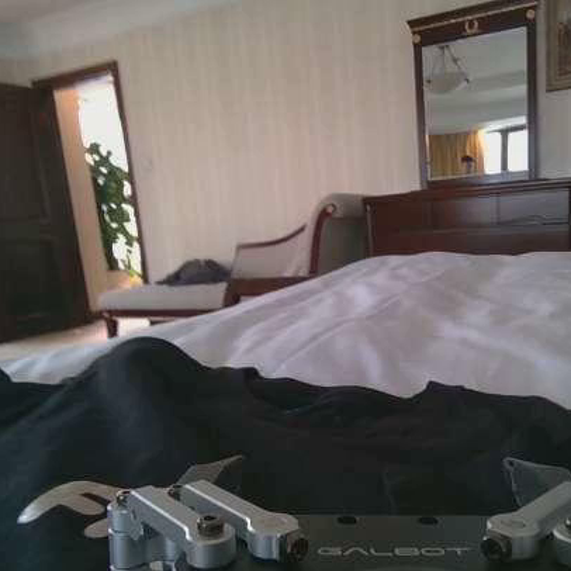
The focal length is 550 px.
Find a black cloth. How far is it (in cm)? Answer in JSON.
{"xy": [193, 270], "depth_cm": 392.4}
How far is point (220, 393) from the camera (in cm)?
42.4
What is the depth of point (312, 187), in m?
3.818
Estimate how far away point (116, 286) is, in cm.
536.9
